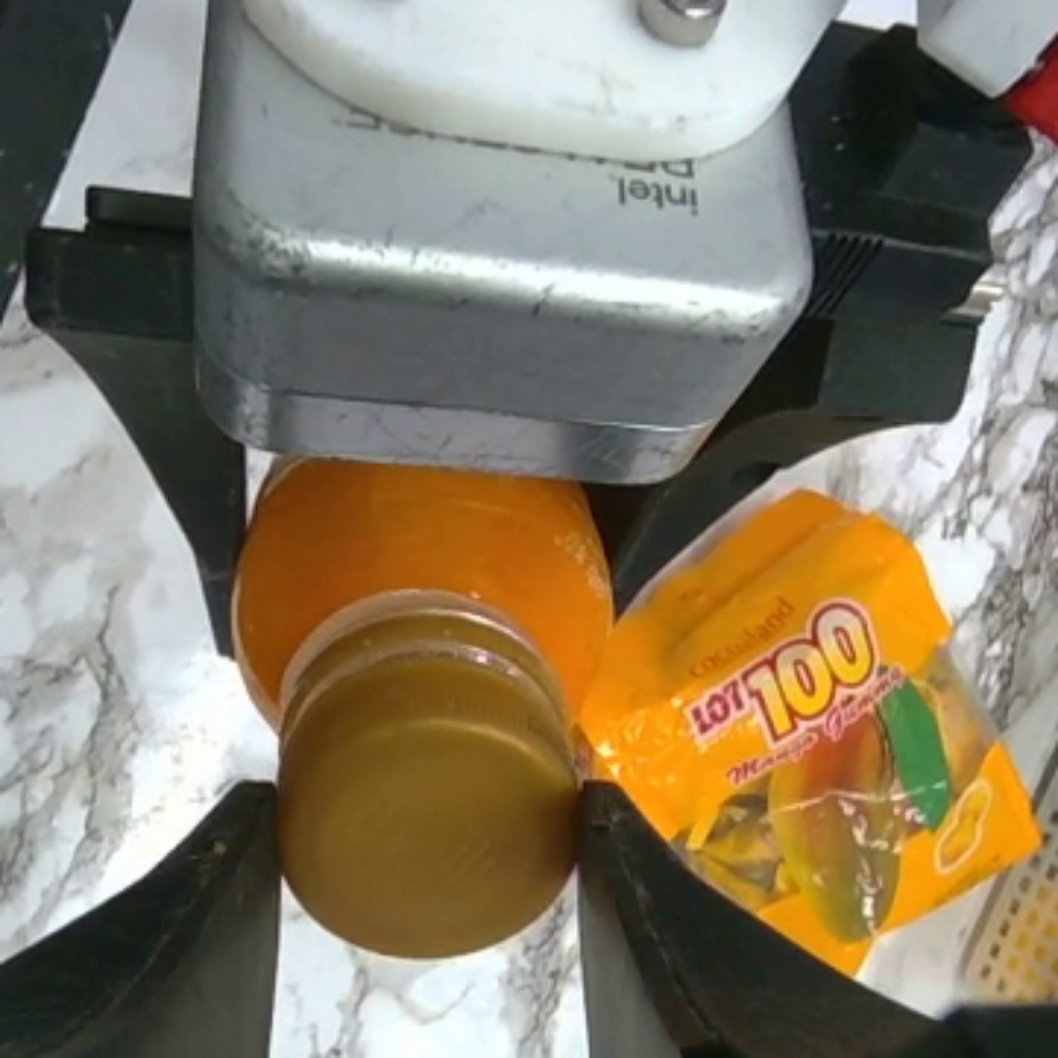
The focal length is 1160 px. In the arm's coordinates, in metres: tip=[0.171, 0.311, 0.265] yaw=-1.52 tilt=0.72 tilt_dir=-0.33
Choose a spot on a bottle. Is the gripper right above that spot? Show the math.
Bottle: pixel (411, 549)
Where the gripper would land: (432, 808)
Gap right in the picture: about 0.005 m
Gap up in the picture: about 0.031 m
Picture right, in the arm's axes = (cos(yaw), sin(yaw)) = (cos(-1.52), sin(-1.52)) = (0.051, -0.999)
Picture up, in the arm's axes = (-sin(yaw), cos(yaw)) = (0.999, 0.051)
Move = gap right * picture right + gap up * picture up = 0.005 * (0.051, -0.999) + 0.031 * (0.999, 0.051) = (0.031, -0.003) m
New position = tip + move = (0.171, 0.311) + (0.031, -0.003) = (0.202, 0.308) m
Distance to move = sqrt(0.031^2 + (-0.003)^2) = 0.031 m
Lined up (within 0.02 m)? 0.031 >= 0.02, so no
